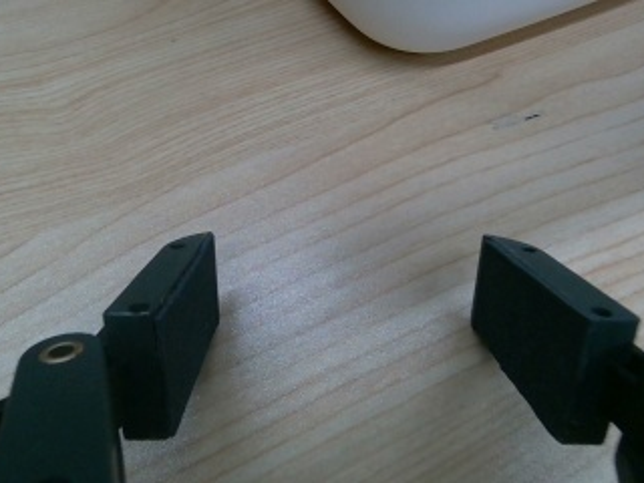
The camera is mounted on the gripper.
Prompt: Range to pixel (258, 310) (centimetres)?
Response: Around 10.9 cm

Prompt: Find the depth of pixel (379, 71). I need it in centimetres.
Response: Around 15.3 cm

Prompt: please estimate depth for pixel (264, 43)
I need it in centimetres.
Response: Around 15.8 cm

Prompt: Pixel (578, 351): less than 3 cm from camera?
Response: No

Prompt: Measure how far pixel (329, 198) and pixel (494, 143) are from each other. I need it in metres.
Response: Around 0.056 m

